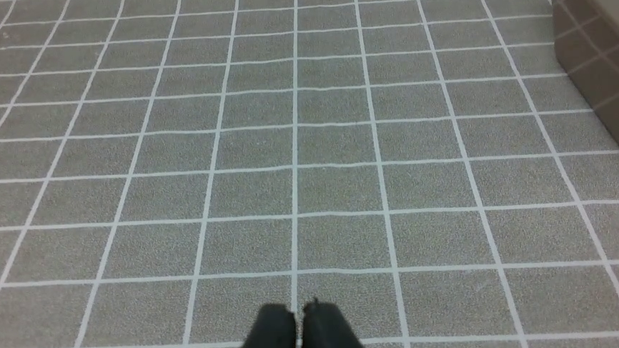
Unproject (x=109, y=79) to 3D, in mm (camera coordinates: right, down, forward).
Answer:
(-139, -65, 444)

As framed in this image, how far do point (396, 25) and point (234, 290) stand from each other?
0.264m

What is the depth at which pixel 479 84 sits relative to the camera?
418 millimetres

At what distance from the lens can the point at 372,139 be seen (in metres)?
0.380

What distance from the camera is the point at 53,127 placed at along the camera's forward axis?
40.5 cm

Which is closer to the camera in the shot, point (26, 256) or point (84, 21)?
point (26, 256)

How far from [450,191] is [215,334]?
146mm

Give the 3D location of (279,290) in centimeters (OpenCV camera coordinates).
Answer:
(-1.4, 5.4, 29.8)

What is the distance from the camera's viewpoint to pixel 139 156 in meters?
0.378

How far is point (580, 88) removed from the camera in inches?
15.73

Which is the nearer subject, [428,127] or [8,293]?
[8,293]

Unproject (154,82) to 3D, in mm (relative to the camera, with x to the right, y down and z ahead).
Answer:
(-105, -62, 438)

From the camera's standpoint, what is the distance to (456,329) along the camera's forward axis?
279 mm

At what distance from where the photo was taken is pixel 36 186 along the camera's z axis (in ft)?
1.188

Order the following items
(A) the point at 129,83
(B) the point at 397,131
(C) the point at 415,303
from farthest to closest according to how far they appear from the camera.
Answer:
(A) the point at 129,83 → (B) the point at 397,131 → (C) the point at 415,303

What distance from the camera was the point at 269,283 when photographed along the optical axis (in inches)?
11.89

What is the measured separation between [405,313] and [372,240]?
4.6 centimetres

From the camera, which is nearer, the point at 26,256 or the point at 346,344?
the point at 346,344

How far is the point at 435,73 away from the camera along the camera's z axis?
43.1 centimetres

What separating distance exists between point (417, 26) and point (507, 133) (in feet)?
0.442

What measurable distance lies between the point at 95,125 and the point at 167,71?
2.78 inches

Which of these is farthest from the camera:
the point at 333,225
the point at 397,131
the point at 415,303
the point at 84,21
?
the point at 84,21

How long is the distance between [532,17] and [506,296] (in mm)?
263
